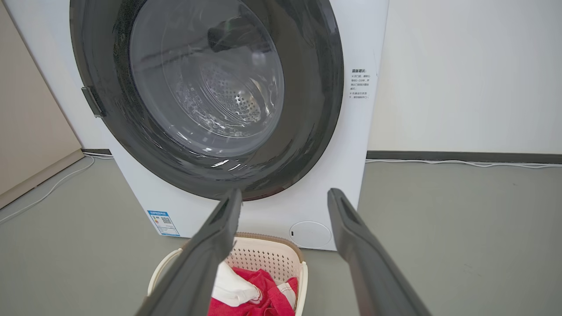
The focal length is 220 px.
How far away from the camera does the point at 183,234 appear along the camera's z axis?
0.636m

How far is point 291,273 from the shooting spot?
47.8 centimetres

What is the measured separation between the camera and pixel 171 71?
423 millimetres

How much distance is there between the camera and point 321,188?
0.485 m

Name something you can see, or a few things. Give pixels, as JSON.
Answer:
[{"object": "beige panel", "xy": [30, 132]}, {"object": "basket", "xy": [268, 256]}]

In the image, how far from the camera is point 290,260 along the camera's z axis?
1.556 feet

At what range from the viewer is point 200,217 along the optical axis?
58.2 centimetres
